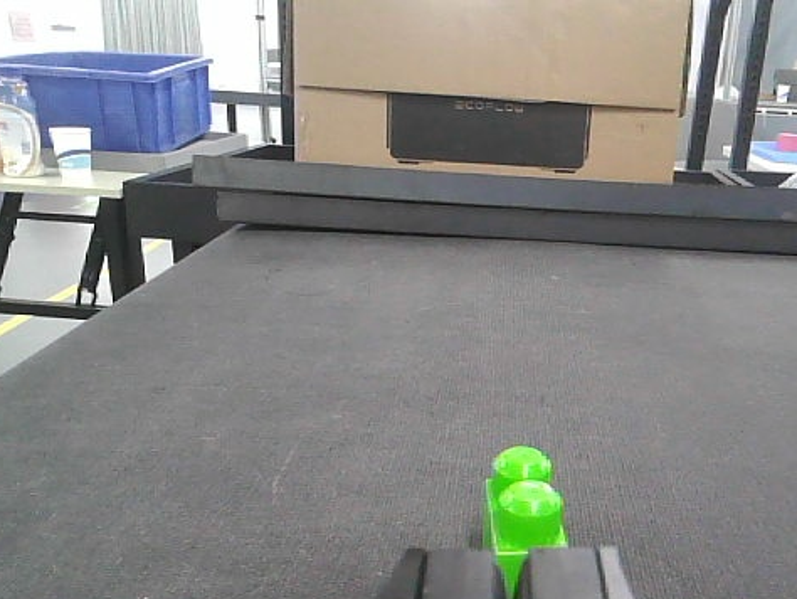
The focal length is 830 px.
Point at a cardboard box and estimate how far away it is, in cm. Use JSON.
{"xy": [490, 86], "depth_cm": 91.7}
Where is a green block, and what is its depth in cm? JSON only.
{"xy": [527, 502], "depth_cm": 35.1}
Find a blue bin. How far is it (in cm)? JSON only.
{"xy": [103, 95], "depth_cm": 132.7}
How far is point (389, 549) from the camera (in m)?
0.395
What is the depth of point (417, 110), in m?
0.921
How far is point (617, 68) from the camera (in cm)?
91.7
